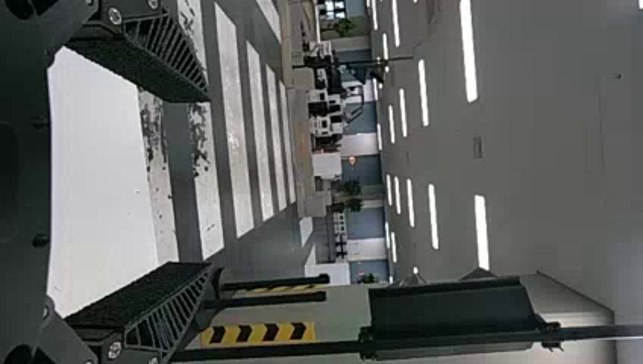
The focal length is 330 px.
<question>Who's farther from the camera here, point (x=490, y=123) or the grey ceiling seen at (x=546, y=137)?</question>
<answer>point (x=490, y=123)</answer>
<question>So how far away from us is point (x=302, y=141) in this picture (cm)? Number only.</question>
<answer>724.6</answer>
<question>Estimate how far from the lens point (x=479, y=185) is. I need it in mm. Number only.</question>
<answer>3994</answer>
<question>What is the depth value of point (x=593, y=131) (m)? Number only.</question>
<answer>2.093</answer>
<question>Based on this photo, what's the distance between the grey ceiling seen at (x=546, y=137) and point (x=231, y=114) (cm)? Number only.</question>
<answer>279.3</answer>
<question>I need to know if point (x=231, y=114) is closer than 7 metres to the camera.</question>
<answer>Yes.</answer>
